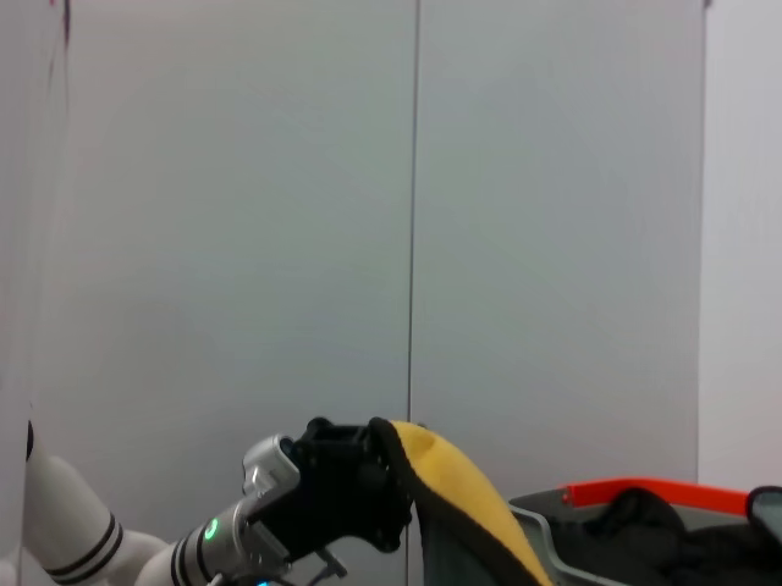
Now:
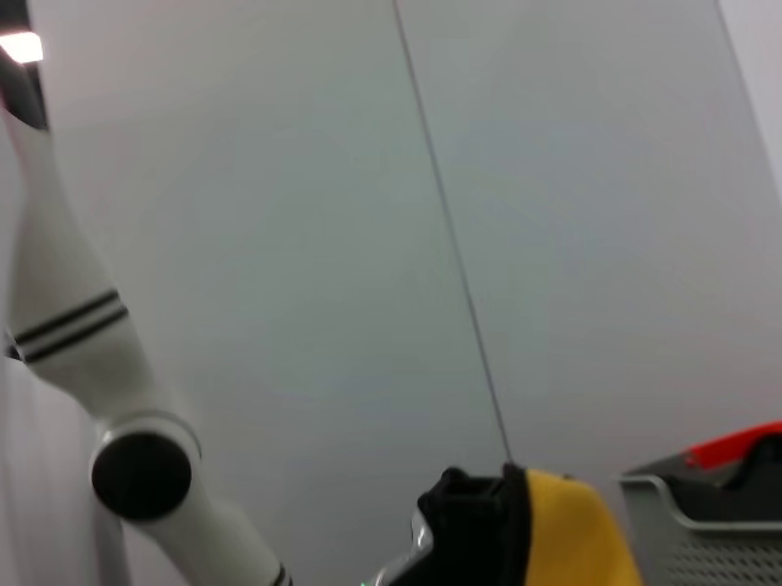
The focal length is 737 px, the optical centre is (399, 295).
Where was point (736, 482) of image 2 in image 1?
[598, 526]
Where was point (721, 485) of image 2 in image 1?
[582, 522]
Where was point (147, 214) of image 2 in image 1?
[123, 130]
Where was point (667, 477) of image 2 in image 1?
[550, 518]
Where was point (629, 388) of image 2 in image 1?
[528, 414]
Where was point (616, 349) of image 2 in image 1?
[527, 376]
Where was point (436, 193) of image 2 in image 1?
[409, 189]
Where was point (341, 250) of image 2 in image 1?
[306, 220]
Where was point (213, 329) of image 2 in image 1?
[162, 263]
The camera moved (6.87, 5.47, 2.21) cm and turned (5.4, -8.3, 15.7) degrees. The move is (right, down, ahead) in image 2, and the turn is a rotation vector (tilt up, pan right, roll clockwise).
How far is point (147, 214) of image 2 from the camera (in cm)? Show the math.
Same point in image 1: (123, 130)
Lens distortion: small
Corrected for the turn = (123, 130) rotated by (-5.4, 8.3, -15.7) degrees = (218, 268)
Parallax in x = 218 - 147 = 71 px
Pixels from centre = 218 - 399 = -181 px
Depth = (focal length × move right - pixels from centre × move ahead) / parallax = (737 × 6.87 - (-181) × 2.21) / 71 = (5063.19 - (-400.01)) / 71 = 5463.2 / 71 = 76.9 cm
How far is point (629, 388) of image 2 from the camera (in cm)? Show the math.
Same point in image 1: (528, 414)
Lens distortion: small
Corrected for the turn = (528, 414) rotated by (-5.4, 8.3, -15.7) degrees = (683, 435)
Parallax in x = 683 - 629 = 54 px
Pixels from centre = 683 - 399 = 284 px
Depth = (focal length × move right - pixels from centre × move ahead) / parallax = (737 × 6.87 - 284 × 2.21) / 54 = (5063.19 - 627.64) / 54 = 4435.55 / 54 = 82.1 cm
